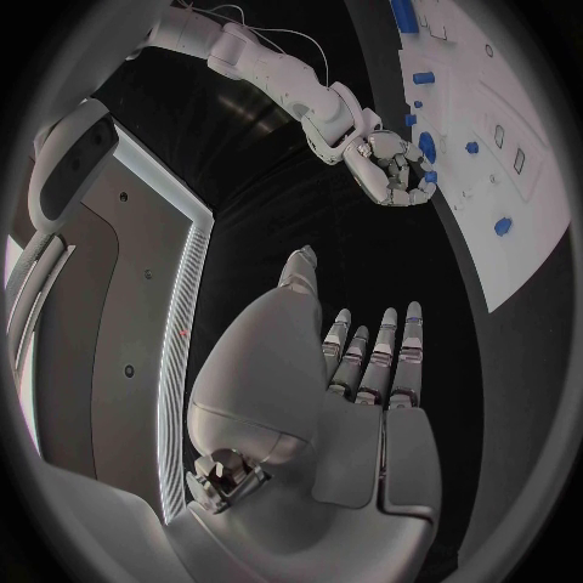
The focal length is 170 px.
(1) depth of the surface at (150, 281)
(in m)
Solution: About 1.061 m from the camera.
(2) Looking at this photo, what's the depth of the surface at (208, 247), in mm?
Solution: I'd estimate 1554 mm.
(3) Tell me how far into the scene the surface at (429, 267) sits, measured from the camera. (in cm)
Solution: About 49.5 cm from the camera.
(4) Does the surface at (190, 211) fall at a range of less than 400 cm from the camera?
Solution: yep
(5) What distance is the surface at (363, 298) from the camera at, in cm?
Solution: It's 61.0 cm away.
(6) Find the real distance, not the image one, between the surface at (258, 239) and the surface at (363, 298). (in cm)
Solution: That's roughly 76.6 cm.
